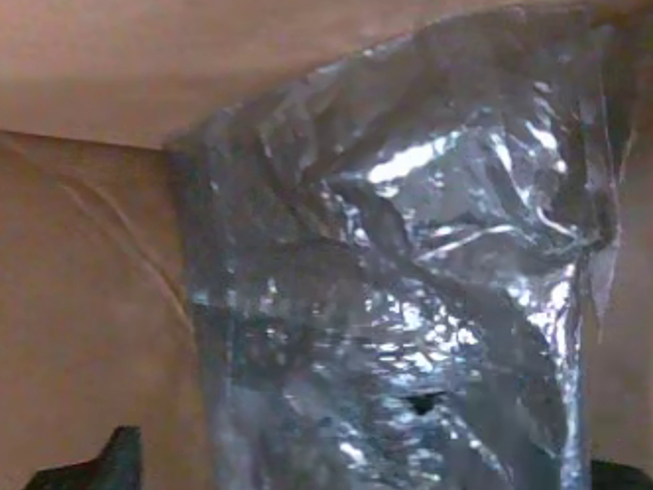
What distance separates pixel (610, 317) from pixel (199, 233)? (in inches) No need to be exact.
5 in

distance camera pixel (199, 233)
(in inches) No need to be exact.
10 in

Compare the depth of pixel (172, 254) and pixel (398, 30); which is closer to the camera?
pixel (398, 30)

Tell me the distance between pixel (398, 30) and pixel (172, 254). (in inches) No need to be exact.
5 in

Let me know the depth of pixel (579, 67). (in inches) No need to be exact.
7 in

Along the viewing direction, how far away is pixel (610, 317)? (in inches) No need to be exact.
8 in

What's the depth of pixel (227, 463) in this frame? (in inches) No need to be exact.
10 in

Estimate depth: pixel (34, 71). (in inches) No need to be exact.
7 in

